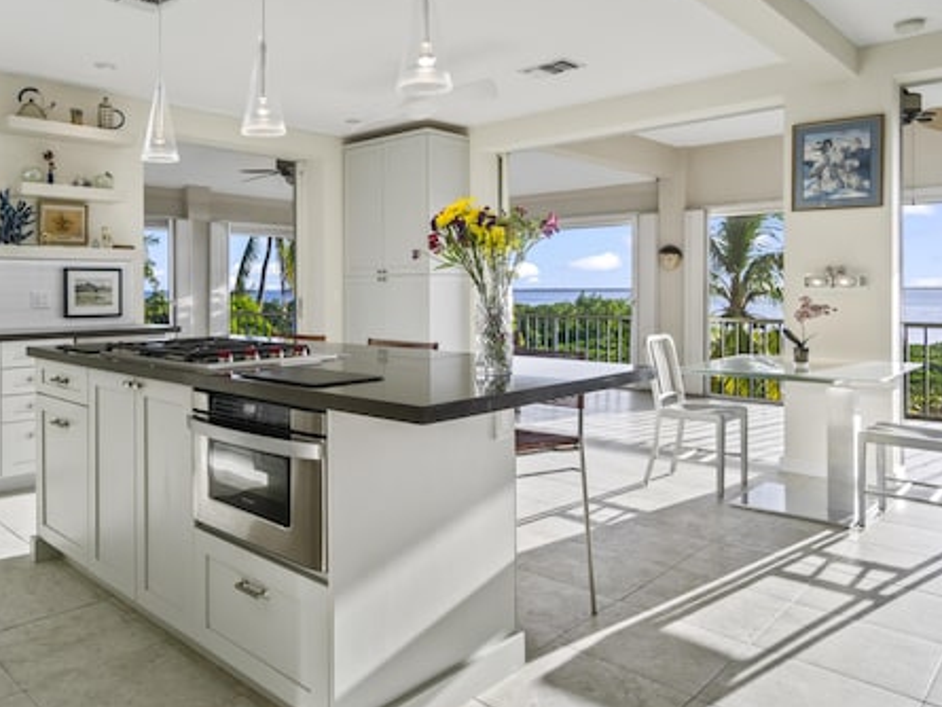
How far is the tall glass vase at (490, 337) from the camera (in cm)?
240.8
